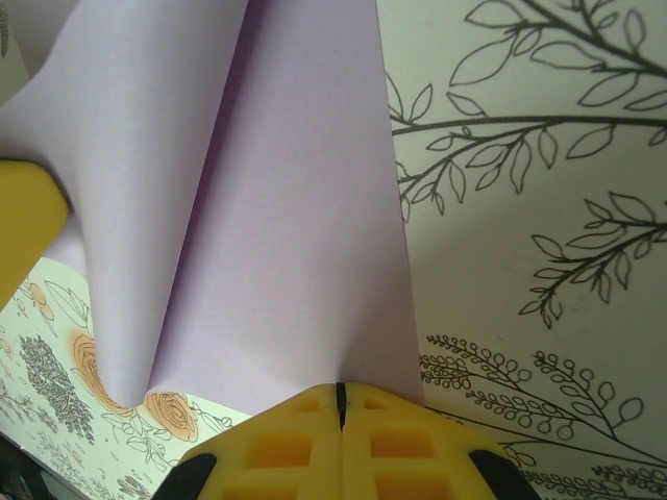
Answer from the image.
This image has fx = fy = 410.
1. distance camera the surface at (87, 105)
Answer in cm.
The depth is 6.9 centimetres.
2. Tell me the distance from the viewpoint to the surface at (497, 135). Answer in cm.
Somewhere near 5.8 centimetres.
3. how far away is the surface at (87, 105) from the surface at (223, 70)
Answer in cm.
That's roughly 2.4 centimetres.
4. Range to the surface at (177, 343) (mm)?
118 millimetres from the camera.
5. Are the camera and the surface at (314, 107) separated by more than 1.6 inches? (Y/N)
Y
